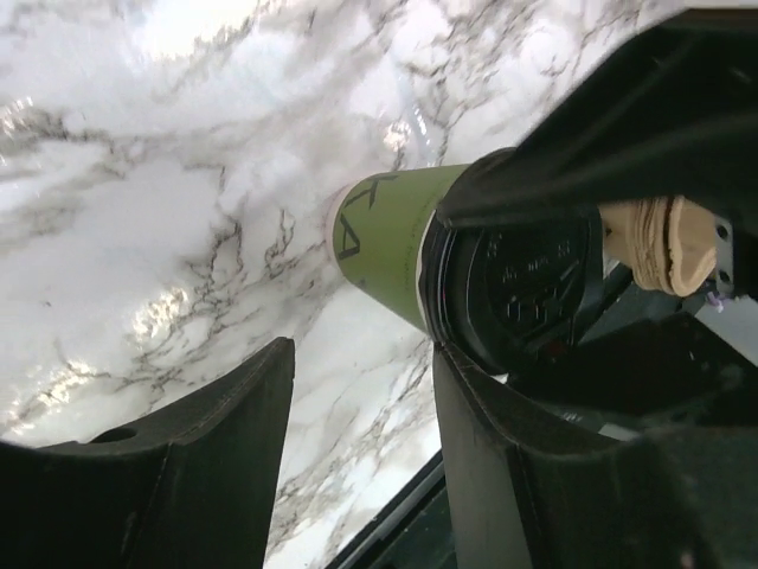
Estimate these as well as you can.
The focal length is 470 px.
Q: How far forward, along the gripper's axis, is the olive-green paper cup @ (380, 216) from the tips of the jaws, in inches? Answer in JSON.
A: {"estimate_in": 2.5}
